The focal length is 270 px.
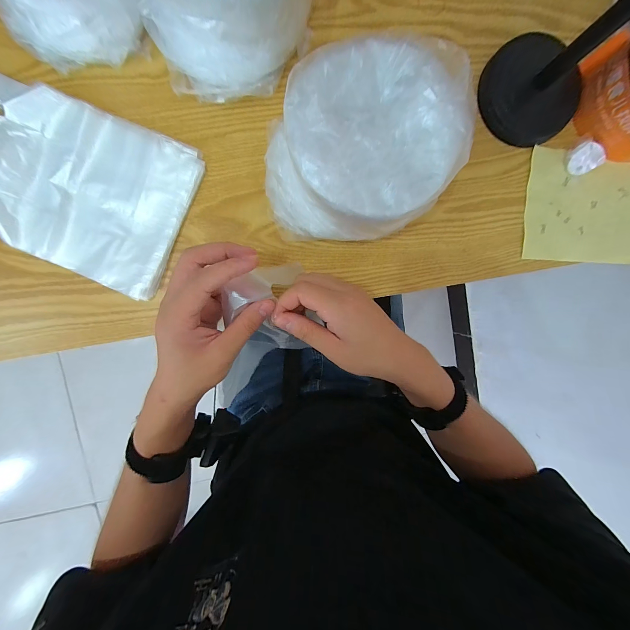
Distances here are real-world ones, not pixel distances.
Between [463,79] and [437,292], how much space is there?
1066 mm

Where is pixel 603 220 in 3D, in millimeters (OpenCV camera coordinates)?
(358, -117, 333)

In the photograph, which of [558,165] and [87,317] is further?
[558,165]

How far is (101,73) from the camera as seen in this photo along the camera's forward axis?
0.900 ft

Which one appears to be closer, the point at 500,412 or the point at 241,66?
the point at 241,66

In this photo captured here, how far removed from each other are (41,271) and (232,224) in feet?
0.686

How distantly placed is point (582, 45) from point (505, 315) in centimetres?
81.2

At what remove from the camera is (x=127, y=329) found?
29.6 centimetres

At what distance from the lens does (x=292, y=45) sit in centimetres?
26.2

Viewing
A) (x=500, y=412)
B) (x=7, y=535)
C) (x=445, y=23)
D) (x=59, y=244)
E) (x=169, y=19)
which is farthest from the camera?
(x=7, y=535)

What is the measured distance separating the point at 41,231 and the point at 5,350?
0.133 metres

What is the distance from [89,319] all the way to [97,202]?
12.4 cm

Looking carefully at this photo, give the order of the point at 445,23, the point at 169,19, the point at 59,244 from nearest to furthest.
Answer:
the point at 169,19 < the point at 59,244 < the point at 445,23

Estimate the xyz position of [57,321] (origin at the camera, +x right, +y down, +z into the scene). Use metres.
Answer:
(-0.275, 0.007, 0.288)

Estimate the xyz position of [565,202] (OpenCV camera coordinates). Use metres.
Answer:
(0.306, -0.137, 0.329)

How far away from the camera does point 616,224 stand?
338mm

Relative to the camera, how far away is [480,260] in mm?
323

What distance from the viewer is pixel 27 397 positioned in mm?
1250

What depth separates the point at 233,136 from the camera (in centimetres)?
29.0

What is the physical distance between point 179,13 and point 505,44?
1.099 feet

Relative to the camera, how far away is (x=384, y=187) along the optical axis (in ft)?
0.717

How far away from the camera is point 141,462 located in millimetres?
253

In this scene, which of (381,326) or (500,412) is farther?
(500,412)
